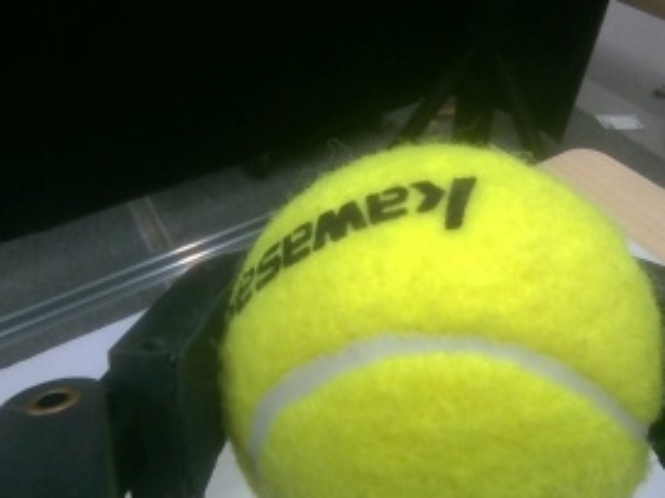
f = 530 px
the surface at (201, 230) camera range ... 1.269 metres.
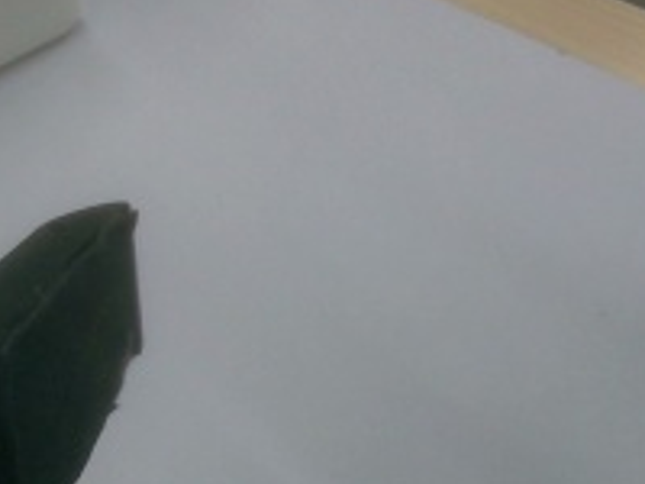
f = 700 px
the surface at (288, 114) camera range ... 0.308 metres.
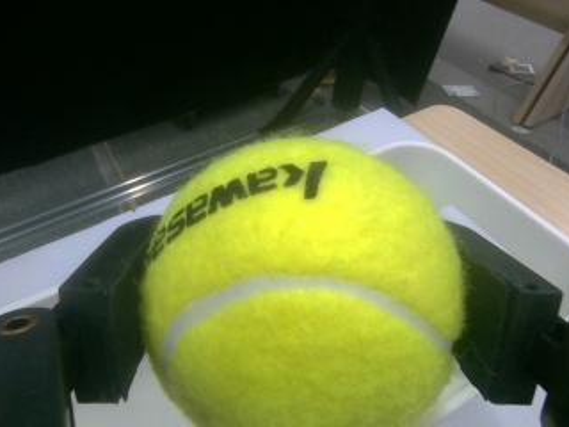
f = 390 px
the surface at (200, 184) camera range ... 0.065 metres.
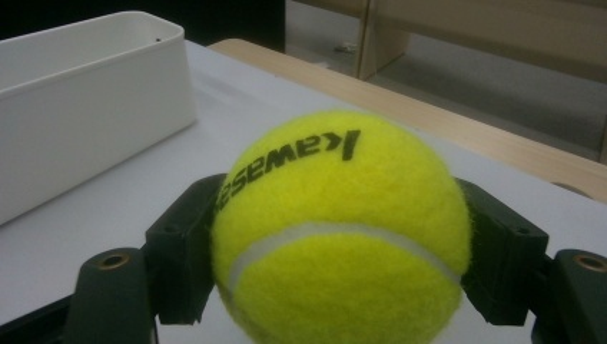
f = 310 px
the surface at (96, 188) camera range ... 0.266 metres.
